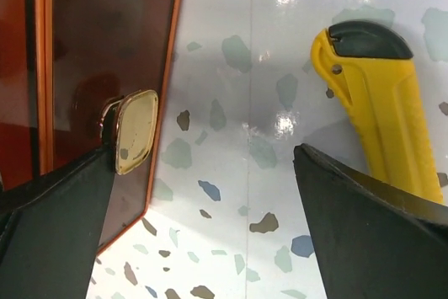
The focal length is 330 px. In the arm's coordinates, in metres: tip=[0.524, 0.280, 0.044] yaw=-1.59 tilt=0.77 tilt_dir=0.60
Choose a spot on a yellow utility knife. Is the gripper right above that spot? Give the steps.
Yellow utility knife: at (364, 62)
Spot straight below the gripper: (229, 133)
Offset right in the image ≈ 0.060 m
Offset up in the image ≈ 0.042 m
Image right, in the arm's axes = (cos(yaw), sin(yaw)) = (cos(-1.59), sin(-1.59)) = (-0.019, -1.000)
Image up, in the arm's axes = (-sin(yaw), cos(yaw)) = (1.000, -0.019)
Move = offset right * image right + offset up * image up = 0.060 * (-0.019, -1.000) + 0.042 * (1.000, -0.019) = (0.041, -0.061) m
New position = tip + move = (0.524, 0.280) + (0.041, -0.061) = (0.565, 0.219) m
Length of the move = sqrt(0.041^2 + (-0.061)^2) = 0.073 m
Lined up (within 0.02 m)? 0.073 >= 0.02, so no
